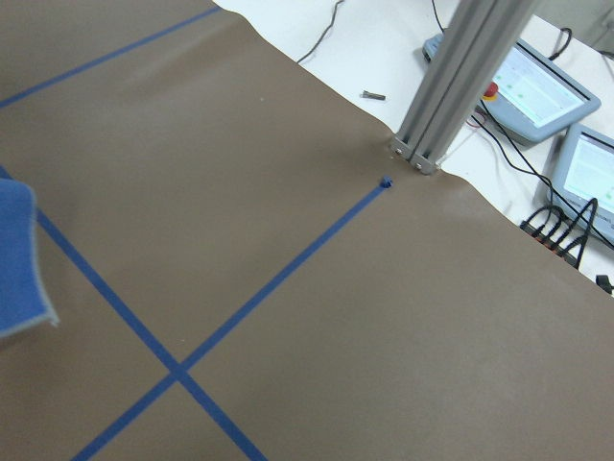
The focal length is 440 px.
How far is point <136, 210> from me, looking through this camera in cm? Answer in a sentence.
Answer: Point <136, 210> sits about 48.9 centimeters away.
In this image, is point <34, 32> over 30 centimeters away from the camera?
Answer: yes
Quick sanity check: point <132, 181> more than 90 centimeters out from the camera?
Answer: no
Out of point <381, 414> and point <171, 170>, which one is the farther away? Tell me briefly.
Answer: Farther: point <171, 170>
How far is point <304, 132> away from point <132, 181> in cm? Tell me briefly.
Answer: Looks like 22.3 centimeters.
